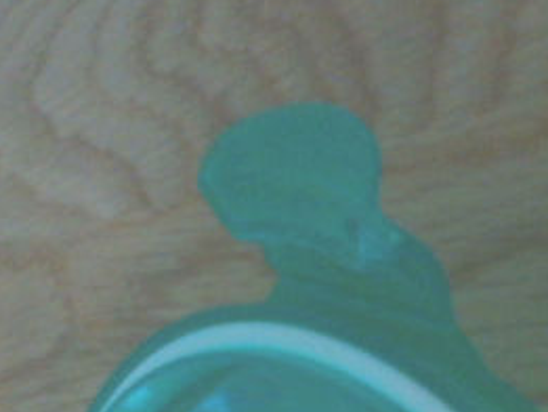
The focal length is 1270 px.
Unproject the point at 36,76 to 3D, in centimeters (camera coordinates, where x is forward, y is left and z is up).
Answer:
(23.3, 4.3, 2.4)

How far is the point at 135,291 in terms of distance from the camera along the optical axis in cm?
21.6

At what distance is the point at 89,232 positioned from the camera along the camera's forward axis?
0.224m

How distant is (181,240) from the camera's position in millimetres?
205

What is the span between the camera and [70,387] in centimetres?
23.3

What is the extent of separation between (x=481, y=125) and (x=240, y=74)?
4.6 centimetres

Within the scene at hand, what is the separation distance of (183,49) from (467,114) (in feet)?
0.188

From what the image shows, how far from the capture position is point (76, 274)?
0.750 ft

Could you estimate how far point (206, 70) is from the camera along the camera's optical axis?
0.646ft

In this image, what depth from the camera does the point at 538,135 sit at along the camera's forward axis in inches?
6.01

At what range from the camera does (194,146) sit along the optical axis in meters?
0.201

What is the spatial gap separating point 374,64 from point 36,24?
84 mm

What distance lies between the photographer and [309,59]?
180 millimetres

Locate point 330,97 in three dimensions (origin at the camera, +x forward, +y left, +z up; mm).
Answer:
(178, -8, 15)

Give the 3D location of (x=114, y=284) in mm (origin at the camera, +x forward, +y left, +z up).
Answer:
(220, 28, -14)

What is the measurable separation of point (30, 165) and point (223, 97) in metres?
0.058
